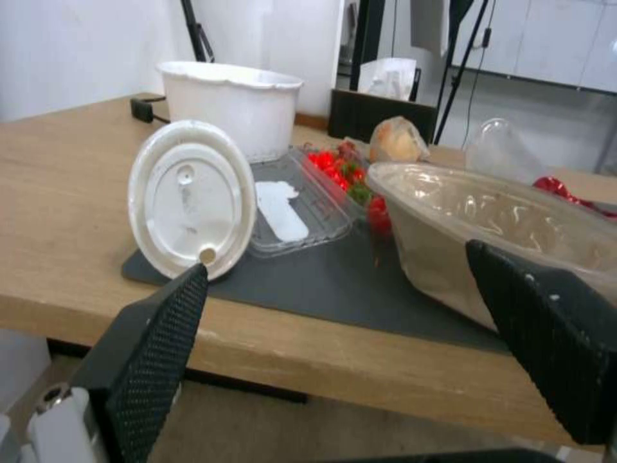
[INFO] lens-to-spot at pixel (443, 442) distance (mm): 1035
[INFO] the spot at pixel (438, 294) distance from viewpoint (mm): 249
[INFO] range to the spot at pixel (403, 101) (mm): 638
[INFO] the spot at pixel (485, 51) behind the spot at pixel (135, 19) (depth) (mm): 1446
[INFO] distance from the spot at pixel (135, 19) to the spot at pixel (438, 294) (mm): 811
